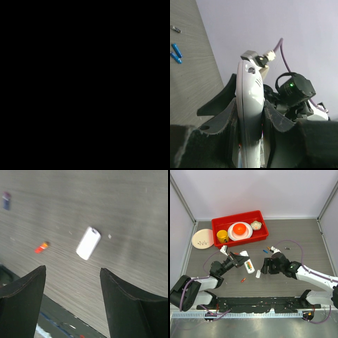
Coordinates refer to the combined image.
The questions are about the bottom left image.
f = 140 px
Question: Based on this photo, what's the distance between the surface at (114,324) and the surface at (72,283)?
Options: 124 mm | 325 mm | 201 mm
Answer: 201 mm

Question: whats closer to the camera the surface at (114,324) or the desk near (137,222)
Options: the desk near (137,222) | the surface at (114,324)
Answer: the surface at (114,324)

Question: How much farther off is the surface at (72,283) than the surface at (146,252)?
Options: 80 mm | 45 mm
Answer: 80 mm

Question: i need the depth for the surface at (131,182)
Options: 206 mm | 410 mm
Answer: 206 mm

